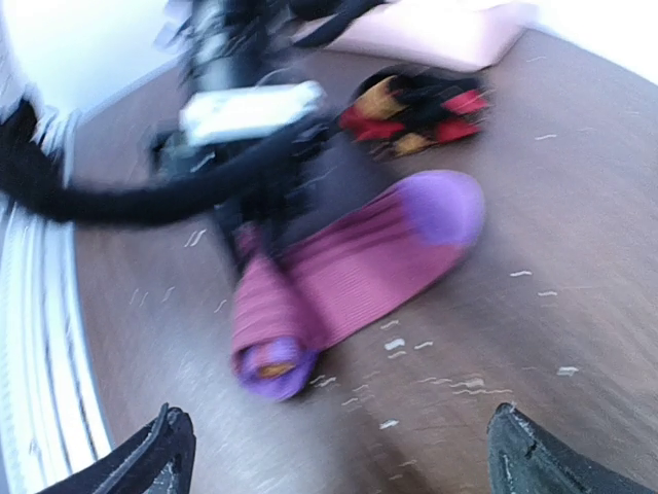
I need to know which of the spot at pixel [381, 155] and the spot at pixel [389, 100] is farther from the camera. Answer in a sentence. The spot at pixel [381, 155], it's more distant.
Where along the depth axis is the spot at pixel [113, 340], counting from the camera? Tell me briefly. Close to 218 millimeters.
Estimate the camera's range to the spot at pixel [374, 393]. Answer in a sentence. I'd say 172 millimeters.
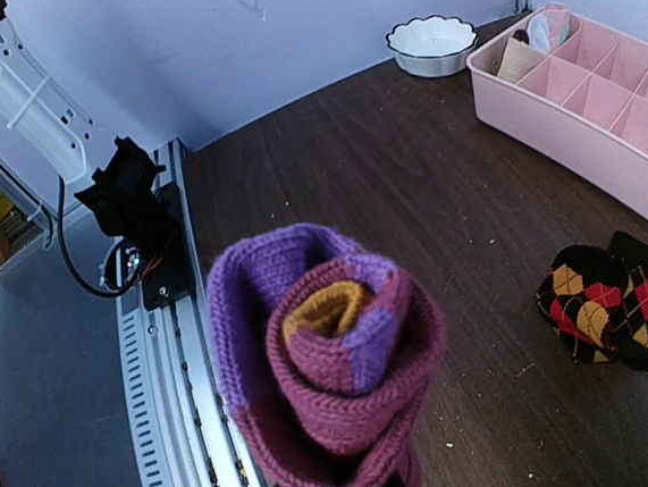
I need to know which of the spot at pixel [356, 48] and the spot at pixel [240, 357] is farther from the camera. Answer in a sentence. The spot at pixel [356, 48], it's more distant.
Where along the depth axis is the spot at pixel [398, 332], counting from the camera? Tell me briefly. Close to 61 millimeters.
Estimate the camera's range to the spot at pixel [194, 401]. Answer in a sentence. I'd say 349 millimeters.
